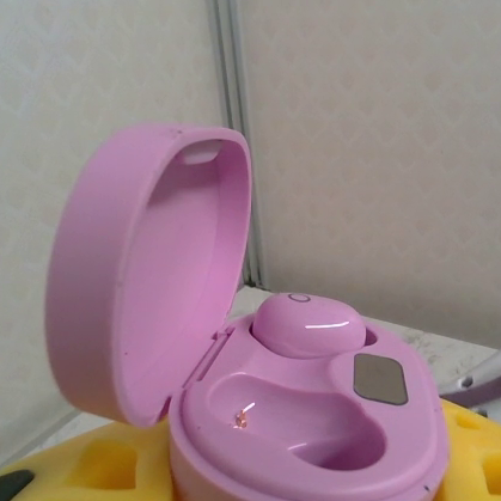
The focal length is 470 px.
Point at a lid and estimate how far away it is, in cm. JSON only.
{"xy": [150, 242], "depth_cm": 7.0}
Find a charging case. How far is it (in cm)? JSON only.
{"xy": [321, 480], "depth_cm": 5.1}
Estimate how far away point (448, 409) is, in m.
0.078
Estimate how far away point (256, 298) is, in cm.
87.8
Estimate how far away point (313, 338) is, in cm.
8.1
